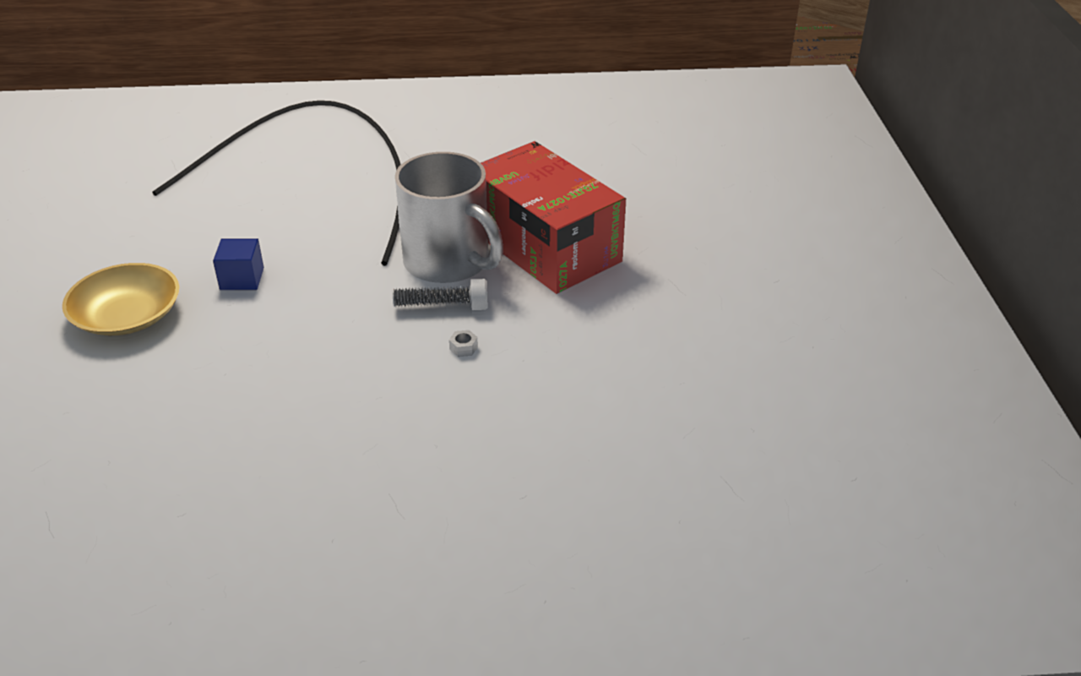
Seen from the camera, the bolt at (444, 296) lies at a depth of 890 mm.
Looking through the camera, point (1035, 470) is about 765 mm away.
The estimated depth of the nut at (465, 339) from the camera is 866 mm.
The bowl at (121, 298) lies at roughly 906 mm from the camera.
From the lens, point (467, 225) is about 901 mm away.
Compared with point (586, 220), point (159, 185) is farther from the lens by 154 mm.
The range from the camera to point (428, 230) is 897 mm.
